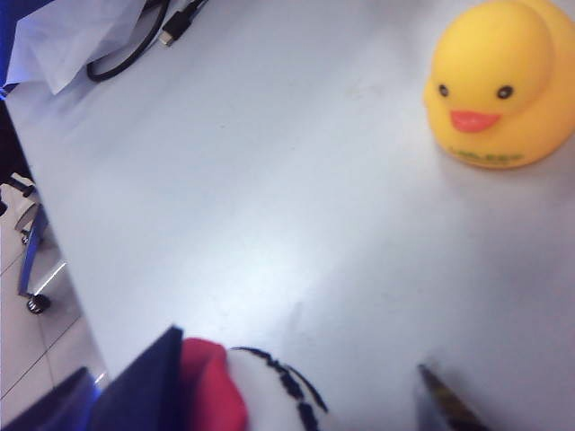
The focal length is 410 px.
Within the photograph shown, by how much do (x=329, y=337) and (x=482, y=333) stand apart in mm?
42

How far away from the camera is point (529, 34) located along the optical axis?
0.09 meters

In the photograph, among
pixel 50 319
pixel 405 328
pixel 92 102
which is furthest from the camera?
pixel 50 319

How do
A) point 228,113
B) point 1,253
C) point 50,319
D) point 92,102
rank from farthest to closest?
point 1,253 → point 50,319 → point 92,102 → point 228,113

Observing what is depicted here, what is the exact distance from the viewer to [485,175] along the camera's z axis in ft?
0.41

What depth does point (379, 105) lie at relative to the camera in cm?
15.7

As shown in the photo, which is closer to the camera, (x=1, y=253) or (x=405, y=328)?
(x=405, y=328)

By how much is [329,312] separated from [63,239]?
0.525ft

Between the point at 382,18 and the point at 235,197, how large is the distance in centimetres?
10.1

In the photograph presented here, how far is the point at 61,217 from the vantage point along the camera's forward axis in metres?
0.23

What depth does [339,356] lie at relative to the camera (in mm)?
118

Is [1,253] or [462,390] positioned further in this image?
[1,253]

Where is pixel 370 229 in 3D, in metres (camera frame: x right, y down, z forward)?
(0.025, 0.005, 0.133)

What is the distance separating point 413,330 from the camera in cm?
11.2

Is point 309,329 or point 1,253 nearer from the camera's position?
point 309,329

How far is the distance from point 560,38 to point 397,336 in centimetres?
8.7

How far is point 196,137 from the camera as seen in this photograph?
203mm

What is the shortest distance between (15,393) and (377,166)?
5.014 feet

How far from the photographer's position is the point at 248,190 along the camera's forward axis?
168 mm

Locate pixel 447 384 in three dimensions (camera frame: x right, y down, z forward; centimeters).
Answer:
(3.9, 4.3, 10.2)

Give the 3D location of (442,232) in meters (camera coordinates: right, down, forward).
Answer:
(0.044, 0.005, 0.121)

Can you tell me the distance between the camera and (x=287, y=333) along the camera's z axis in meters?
0.13

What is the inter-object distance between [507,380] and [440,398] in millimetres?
21
